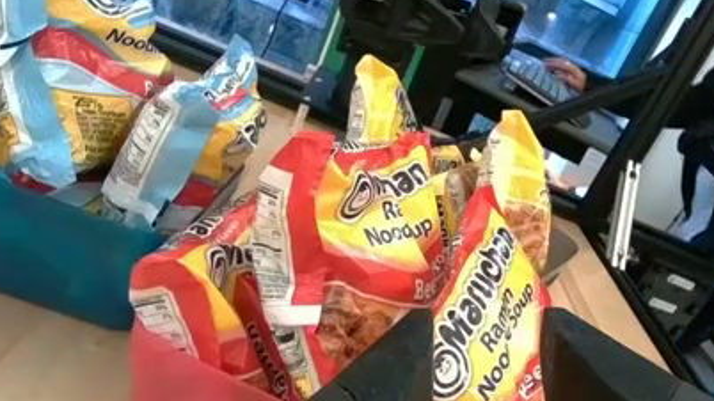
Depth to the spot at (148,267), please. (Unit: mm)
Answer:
208 millimetres.
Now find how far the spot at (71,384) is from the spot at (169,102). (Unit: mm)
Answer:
134 millimetres.
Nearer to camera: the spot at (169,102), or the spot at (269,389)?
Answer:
The spot at (269,389).
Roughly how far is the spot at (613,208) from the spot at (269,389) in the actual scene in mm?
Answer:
638 millimetres.
